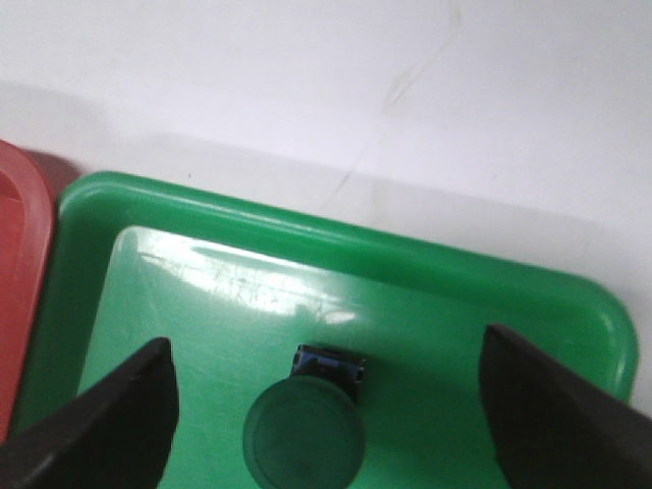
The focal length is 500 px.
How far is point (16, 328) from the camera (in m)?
0.210
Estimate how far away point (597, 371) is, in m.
0.201
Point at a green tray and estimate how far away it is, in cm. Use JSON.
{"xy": [242, 280], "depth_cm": 23.5}
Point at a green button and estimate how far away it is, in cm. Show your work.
Position in the image: (304, 435)
Edges: (243, 432), (363, 432)
Span in the image = 363 - 243 = 120 px
Real span ~ 3.7 cm
Depth = focal length * real span / span in the image = 500 * 3.7 / 120 = 15.4 cm
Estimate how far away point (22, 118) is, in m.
0.250
